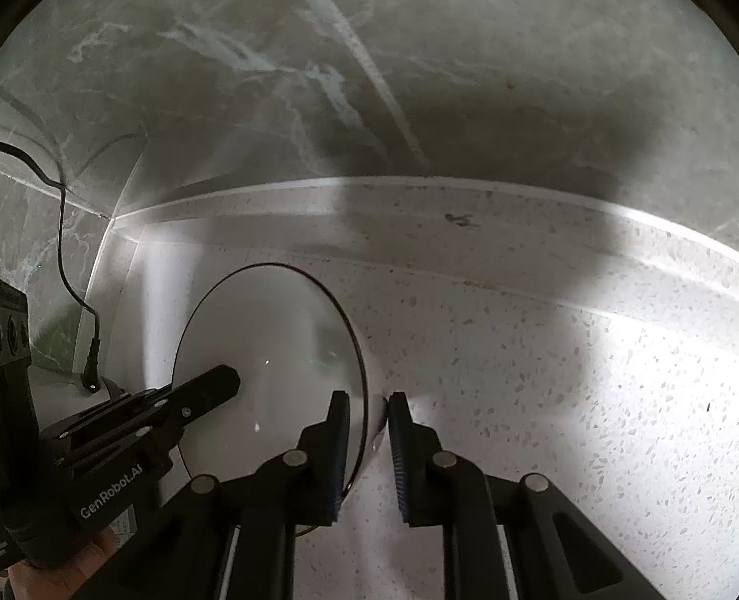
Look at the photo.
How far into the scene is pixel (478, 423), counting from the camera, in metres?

0.121

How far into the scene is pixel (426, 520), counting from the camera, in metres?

0.057

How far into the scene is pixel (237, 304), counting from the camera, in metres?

0.140

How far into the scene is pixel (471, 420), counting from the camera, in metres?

0.123

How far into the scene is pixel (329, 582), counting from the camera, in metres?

0.125

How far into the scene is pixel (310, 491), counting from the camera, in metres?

0.060

